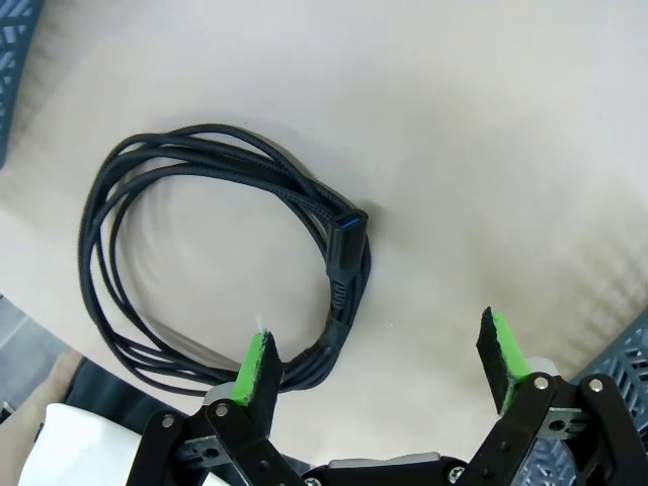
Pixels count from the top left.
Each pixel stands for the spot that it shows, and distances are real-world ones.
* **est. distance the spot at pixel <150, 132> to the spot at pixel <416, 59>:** 13.3 centimeters
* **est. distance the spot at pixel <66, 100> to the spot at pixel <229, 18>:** 10.8 centimeters
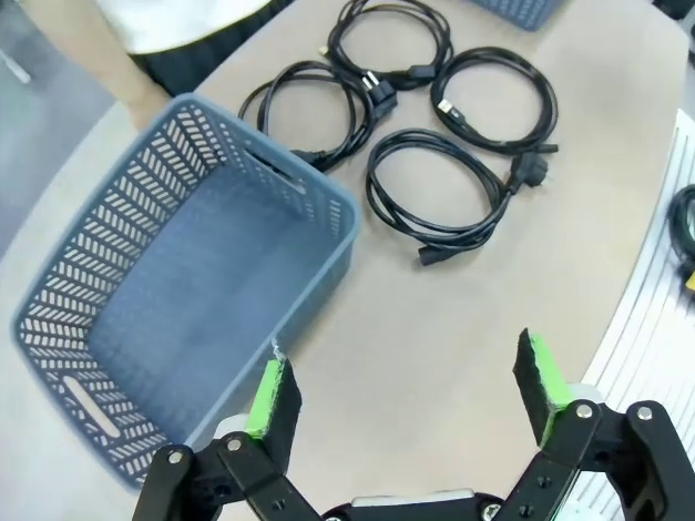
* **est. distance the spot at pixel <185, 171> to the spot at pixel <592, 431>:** 43.6 centimeters
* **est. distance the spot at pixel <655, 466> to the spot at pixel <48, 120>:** 242.7 centimeters
